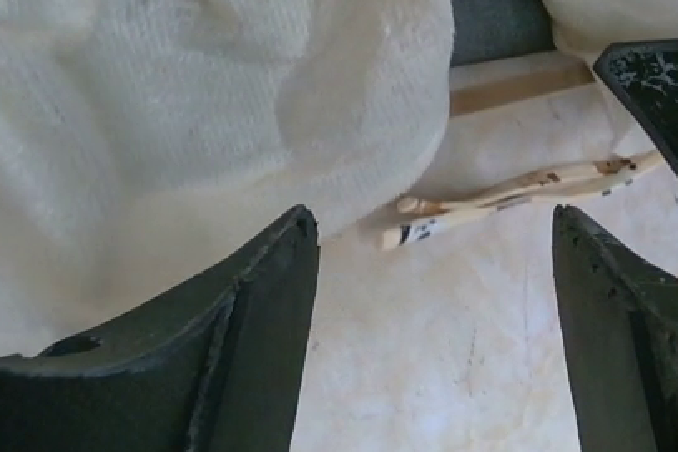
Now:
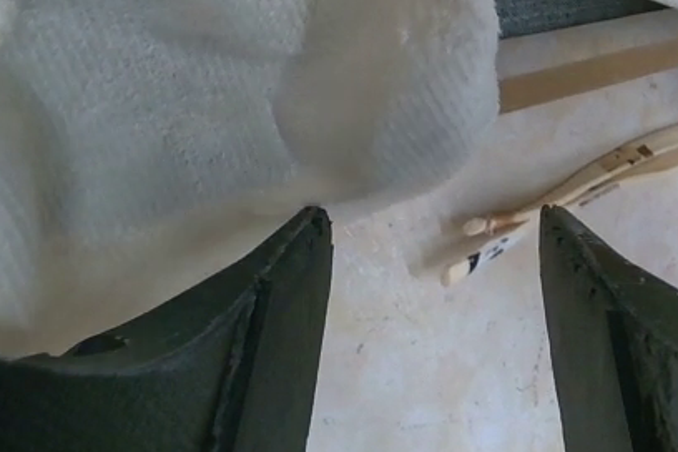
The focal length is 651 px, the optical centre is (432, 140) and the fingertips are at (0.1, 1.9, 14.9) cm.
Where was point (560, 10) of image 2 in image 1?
[481, 47]
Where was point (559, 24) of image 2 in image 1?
[479, 57]
